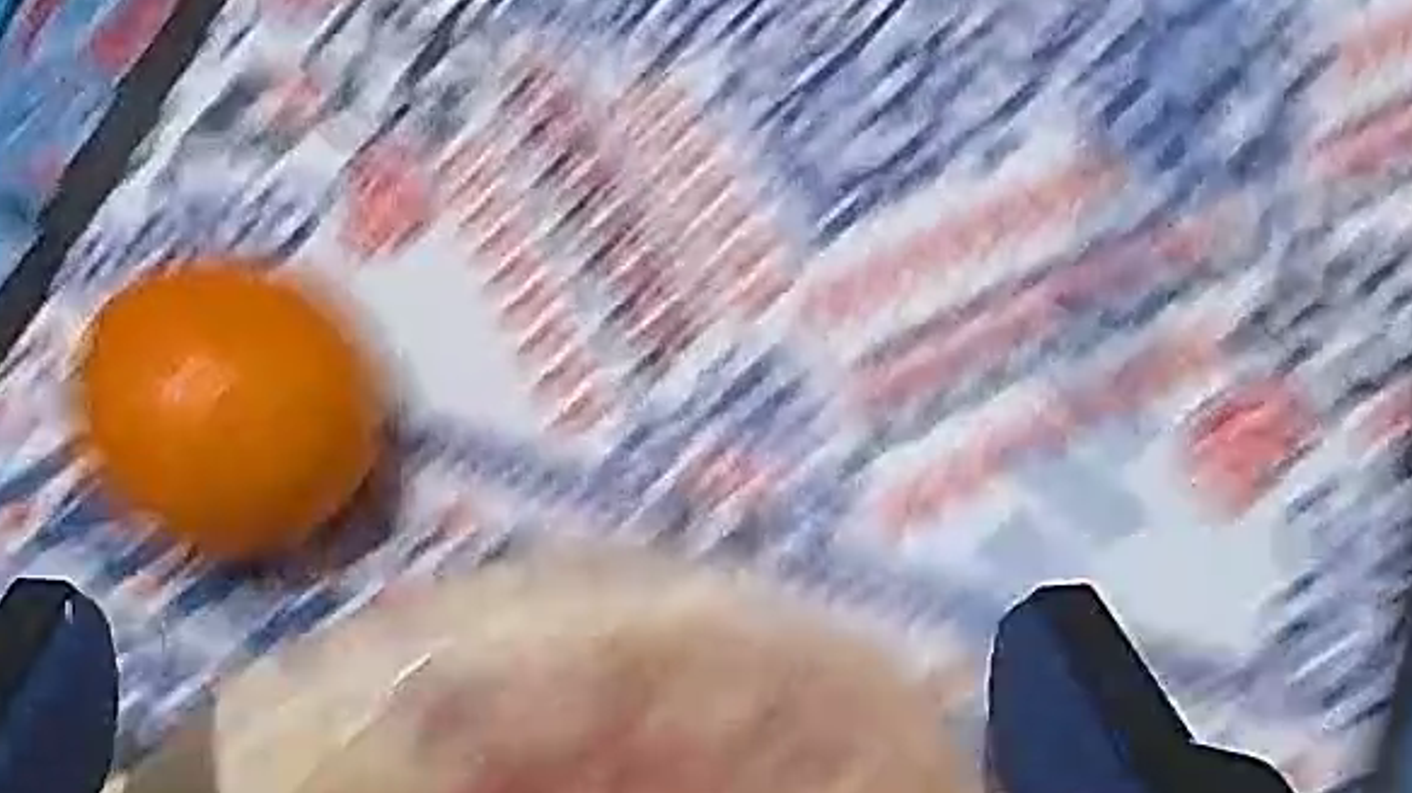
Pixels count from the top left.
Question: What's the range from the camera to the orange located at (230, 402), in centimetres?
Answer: 14.7

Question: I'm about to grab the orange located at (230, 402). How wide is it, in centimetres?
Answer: 3.1

